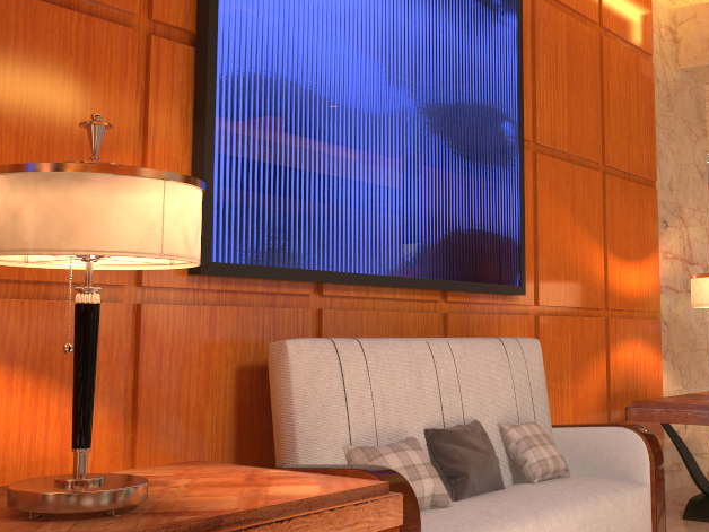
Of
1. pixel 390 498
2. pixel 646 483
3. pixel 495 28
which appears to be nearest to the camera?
pixel 390 498

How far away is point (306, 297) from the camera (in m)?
3.54

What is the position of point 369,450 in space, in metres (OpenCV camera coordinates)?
(0.05, 0.57, 3.15)

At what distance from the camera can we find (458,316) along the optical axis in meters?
4.25

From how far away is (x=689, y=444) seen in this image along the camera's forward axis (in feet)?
21.0

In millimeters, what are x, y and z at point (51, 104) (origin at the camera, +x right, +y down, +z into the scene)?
(-814, -436, 2725)

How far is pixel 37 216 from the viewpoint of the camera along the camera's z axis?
1.89 m

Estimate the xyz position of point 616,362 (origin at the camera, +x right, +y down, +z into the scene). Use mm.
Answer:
(1449, 530, 5486)

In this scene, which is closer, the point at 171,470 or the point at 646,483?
the point at 171,470

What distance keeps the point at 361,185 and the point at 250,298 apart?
653 millimetres

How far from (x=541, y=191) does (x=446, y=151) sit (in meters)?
0.93

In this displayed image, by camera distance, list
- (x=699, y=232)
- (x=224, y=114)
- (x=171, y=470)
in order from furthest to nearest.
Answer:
(x=699, y=232), (x=224, y=114), (x=171, y=470)

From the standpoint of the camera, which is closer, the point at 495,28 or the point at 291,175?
the point at 291,175

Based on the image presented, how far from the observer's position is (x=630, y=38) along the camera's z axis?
5.85m

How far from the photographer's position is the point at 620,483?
3.87m

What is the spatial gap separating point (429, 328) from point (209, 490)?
190 cm

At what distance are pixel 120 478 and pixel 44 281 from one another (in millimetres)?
793

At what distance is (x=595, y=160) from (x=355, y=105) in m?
2.17

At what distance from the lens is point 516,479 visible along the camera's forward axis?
3.89m

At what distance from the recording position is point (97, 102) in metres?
2.84

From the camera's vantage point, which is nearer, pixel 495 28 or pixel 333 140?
pixel 333 140

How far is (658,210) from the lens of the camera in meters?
6.19

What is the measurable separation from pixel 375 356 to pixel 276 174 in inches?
27.2
